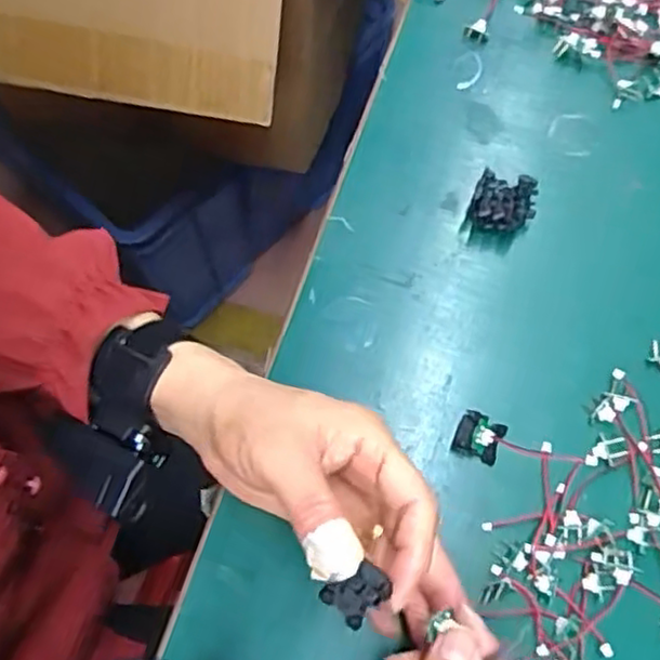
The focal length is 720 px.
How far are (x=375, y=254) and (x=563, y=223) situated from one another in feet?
0.348

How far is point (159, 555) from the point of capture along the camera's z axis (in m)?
0.580

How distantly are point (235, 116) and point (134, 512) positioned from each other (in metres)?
0.322

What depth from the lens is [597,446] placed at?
35.6cm

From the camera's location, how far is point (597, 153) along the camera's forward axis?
0.412 meters

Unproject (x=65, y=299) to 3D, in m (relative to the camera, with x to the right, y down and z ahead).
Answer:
(-0.131, -0.015, 0.354)

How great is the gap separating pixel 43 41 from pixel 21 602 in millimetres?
394

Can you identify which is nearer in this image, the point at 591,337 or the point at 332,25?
the point at 591,337

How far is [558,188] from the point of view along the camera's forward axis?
0.406 meters

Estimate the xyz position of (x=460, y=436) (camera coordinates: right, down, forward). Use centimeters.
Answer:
(6.4, 5.3, 35.4)

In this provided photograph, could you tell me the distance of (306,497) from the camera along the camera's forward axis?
278 millimetres

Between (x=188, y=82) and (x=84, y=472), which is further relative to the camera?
(x=188, y=82)

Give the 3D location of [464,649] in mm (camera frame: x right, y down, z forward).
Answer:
(49, 115, 258)

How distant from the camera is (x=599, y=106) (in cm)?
41.9

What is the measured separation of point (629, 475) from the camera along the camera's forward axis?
35.1 cm

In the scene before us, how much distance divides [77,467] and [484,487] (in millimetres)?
201

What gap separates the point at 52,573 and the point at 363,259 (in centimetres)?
28.5

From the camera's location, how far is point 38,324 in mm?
349

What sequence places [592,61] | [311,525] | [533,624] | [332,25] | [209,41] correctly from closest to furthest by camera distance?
1. [311,525]
2. [533,624]
3. [592,61]
4. [209,41]
5. [332,25]

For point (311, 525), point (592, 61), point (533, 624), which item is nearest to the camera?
point (311, 525)

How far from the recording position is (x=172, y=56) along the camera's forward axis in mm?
529

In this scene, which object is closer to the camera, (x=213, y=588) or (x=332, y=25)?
(x=213, y=588)

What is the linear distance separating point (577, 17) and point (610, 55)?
0.031 metres
